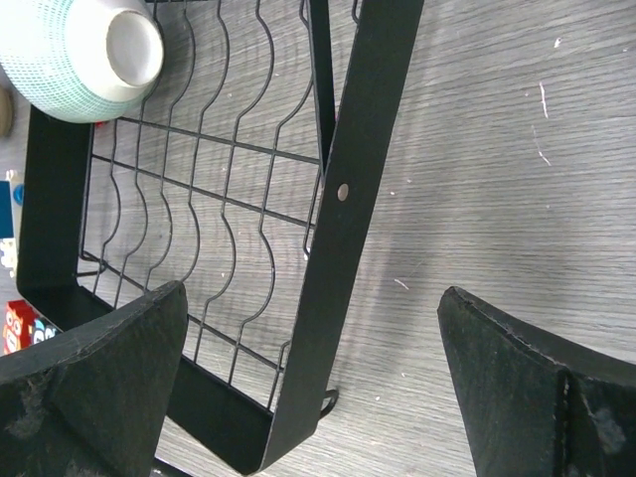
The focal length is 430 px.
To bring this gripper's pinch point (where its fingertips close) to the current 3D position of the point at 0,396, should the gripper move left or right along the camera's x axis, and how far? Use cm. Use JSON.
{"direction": "left", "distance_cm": 4.5}

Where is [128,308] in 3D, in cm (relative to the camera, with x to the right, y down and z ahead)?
(-5.1, 1.9, 11.6)

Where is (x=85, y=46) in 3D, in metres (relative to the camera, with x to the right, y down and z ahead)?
(-0.141, -0.117, 0.261)

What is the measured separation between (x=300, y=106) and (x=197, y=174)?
0.113 m

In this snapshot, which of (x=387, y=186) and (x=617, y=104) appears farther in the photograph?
(x=387, y=186)

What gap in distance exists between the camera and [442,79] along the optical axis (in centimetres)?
22.0

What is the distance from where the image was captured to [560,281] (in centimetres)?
19.2

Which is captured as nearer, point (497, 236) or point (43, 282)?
point (497, 236)

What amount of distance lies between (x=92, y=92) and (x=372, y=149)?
195 millimetres

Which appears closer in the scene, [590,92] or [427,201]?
[590,92]

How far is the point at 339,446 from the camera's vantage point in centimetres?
26.7

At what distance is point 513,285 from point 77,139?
0.353m

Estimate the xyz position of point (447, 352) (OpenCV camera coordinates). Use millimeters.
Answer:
(43, 38, 141)

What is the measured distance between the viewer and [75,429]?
82 millimetres

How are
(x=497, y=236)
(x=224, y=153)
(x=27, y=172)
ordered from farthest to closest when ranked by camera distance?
(x=27, y=172), (x=224, y=153), (x=497, y=236)

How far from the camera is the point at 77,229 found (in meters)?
0.384

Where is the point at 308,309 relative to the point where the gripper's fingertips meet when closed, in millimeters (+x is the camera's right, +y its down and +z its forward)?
(-2, 14, 55)

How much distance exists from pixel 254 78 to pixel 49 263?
0.245m

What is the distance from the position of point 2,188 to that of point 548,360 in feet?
1.811

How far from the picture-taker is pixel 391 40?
0.630ft

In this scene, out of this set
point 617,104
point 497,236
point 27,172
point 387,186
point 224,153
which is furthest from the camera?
point 27,172

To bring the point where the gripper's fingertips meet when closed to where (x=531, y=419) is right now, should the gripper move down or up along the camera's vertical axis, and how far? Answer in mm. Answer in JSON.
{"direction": "down", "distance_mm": 17}

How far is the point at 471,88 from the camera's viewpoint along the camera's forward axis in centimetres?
21.2

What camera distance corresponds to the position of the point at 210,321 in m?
0.332

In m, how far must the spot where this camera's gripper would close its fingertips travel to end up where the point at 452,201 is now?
0.107

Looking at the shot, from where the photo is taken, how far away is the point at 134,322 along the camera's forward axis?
10.8cm

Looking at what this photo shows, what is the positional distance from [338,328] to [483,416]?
130 millimetres
